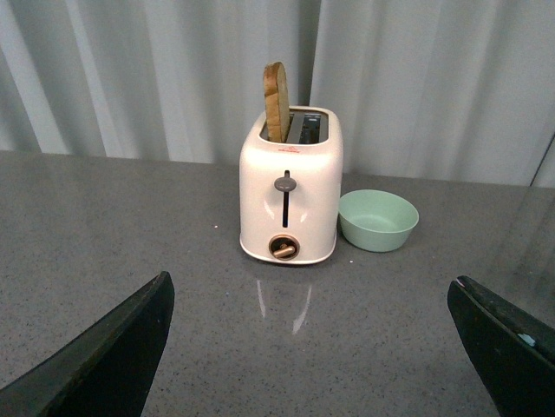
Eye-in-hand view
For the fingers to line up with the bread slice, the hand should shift 0.9 centimetres left.
